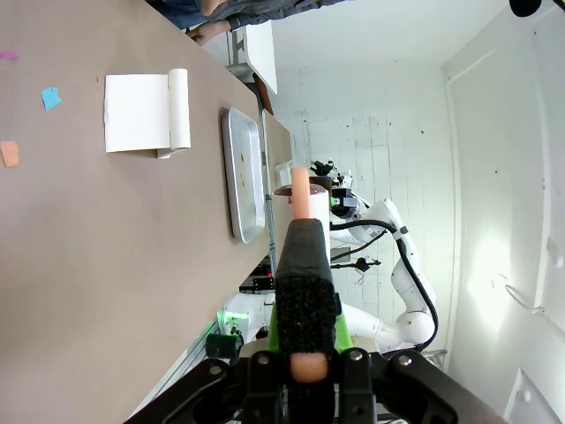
Of the point at (161,250) and the point at (387,92), the one farther from the camera is the point at (387,92).
Of the point at (482,321) and the point at (497,405), the one farther from the camera is the point at (482,321).
Of the point at (128,109) and the point at (512,89), the one farther from the camera is the point at (512,89).
The distance from the camera to the point at (385,162) is 3.65 metres.
